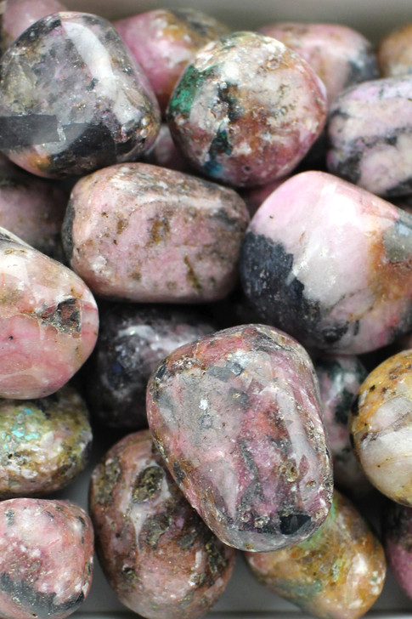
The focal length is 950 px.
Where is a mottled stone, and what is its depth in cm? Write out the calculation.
Location: (244, 435)
Endpoints: (208, 337), (285, 546)
Size in the image = sqrt((285 - 208)^2 + (546 - 337)^2) = 223 px
True size ≈ 2.6 cm
Distance = focal length * true size / size in the image = 950 * 2.6 / 223 = 11.1 cm
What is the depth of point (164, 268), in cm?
12.7
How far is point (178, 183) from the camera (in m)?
0.129
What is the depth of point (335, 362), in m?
0.135
